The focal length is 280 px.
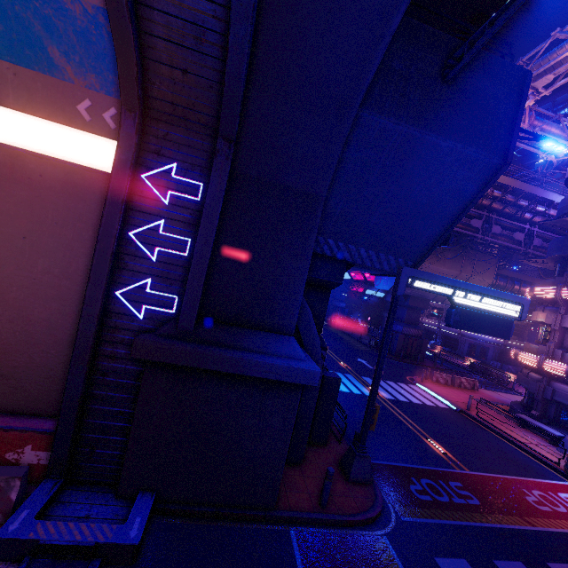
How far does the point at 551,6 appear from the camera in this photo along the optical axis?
55.7 metres

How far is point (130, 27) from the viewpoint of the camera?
17.0ft

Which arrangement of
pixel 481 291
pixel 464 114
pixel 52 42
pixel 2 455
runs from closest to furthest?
pixel 52 42 < pixel 2 455 < pixel 464 114 < pixel 481 291

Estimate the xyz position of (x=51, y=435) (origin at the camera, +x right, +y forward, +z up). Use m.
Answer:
(-5.49, 6.71, -3.58)

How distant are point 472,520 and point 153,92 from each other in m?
15.0

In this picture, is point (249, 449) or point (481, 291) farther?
point (481, 291)

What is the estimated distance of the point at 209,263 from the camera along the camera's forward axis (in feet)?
22.9

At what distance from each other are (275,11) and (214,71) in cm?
157

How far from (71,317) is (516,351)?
26.0 m

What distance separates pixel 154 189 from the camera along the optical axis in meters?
6.80

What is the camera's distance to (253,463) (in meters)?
7.25

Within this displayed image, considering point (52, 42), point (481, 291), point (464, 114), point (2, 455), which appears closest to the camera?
point (52, 42)

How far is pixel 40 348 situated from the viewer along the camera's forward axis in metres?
7.04

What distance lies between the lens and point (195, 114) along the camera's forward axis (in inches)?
258

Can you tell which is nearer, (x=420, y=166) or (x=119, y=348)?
(x=119, y=348)

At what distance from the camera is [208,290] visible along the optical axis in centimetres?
723

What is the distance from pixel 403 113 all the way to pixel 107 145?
776 cm

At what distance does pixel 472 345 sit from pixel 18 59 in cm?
5575

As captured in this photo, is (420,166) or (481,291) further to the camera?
(481,291)

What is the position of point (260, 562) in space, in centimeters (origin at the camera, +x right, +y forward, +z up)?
(-51, 620, -608)

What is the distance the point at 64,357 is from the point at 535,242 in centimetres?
3763

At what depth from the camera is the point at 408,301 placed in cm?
3384

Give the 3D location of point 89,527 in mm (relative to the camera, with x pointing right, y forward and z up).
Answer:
(-3893, 5676, -4869)
